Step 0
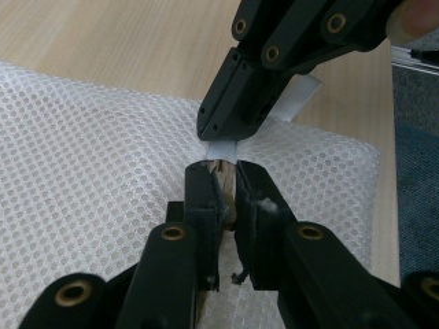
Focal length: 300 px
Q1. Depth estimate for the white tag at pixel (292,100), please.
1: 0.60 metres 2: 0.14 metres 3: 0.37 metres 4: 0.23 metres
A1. 2: 0.14 metres

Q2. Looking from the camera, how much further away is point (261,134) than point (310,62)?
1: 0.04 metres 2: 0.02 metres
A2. 1: 0.04 metres

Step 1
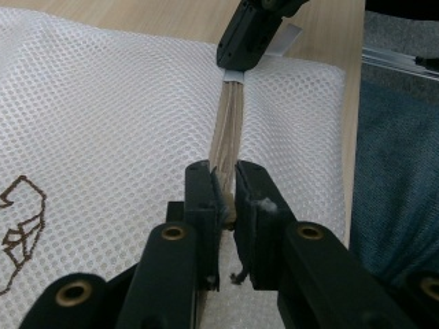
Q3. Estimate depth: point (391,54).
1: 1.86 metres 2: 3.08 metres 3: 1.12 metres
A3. 3: 1.12 metres

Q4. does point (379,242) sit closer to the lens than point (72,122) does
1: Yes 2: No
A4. 2: No

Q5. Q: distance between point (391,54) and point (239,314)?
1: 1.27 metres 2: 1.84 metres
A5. 1: 1.27 metres

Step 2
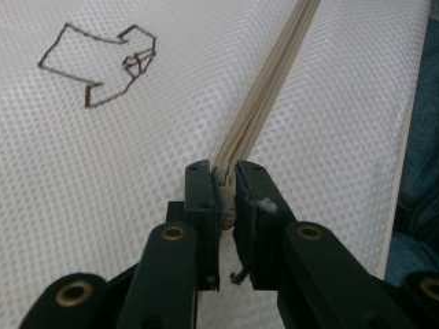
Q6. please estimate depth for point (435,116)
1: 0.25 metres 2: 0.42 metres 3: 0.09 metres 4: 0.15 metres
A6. 1: 0.25 metres

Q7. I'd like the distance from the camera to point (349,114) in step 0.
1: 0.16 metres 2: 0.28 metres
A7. 1: 0.16 metres

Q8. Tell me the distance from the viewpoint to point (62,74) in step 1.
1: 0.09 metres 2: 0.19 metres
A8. 2: 0.19 metres

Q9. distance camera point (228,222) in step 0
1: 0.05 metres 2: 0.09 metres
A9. 2: 0.09 metres

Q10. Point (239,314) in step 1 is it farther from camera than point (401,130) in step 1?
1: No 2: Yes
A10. 1: No

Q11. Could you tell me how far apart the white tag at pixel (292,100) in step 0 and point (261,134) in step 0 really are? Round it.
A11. 0.02 metres

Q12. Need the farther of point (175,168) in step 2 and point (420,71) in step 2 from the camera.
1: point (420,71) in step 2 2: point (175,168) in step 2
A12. 1: point (420,71) in step 2

